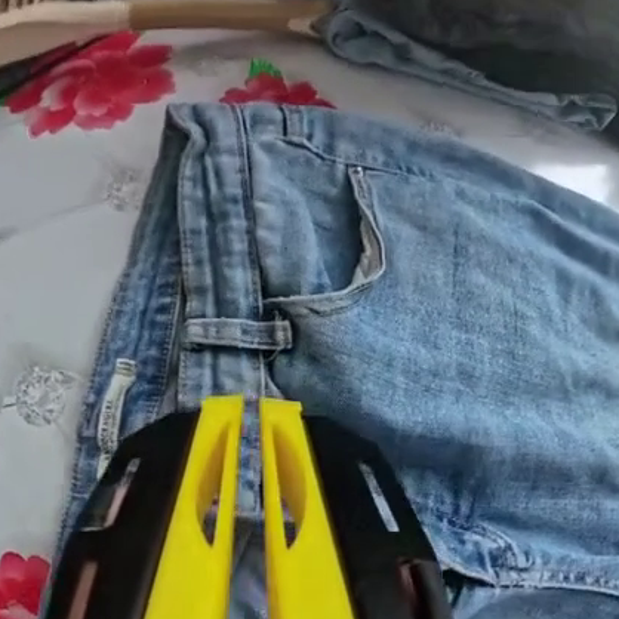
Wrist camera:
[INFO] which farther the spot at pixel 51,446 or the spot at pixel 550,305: The spot at pixel 550,305
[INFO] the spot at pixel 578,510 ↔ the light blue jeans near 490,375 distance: 0.119 m
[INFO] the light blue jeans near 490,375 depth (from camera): 0.264 m
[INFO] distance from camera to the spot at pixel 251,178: 0.267 m
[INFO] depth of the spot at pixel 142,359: 0.242 m
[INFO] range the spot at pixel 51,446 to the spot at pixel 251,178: 0.217 m
